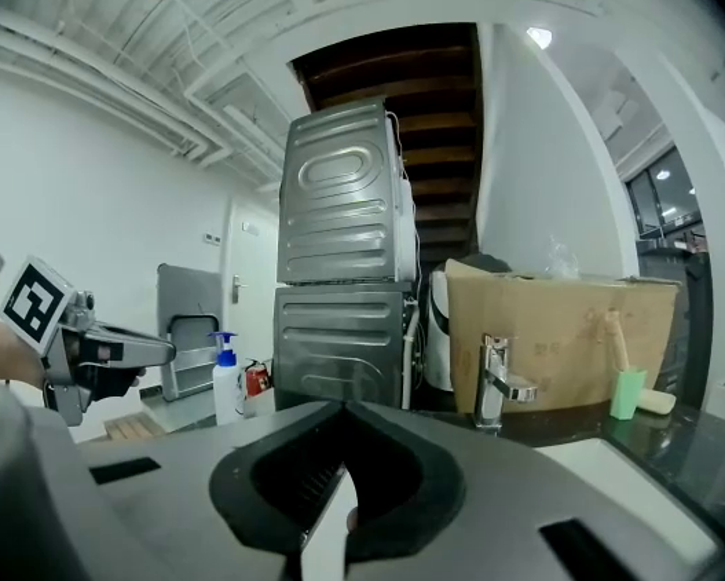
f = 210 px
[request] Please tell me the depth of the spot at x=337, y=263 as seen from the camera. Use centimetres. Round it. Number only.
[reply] 74
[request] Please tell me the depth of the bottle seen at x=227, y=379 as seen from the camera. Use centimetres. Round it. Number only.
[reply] 27
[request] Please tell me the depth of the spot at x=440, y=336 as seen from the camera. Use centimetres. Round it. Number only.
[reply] 129
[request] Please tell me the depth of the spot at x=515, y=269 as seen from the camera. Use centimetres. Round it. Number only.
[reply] 133
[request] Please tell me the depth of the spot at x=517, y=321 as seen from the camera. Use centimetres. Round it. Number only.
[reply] 35
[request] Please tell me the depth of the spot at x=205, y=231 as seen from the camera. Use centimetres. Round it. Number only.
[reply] 182
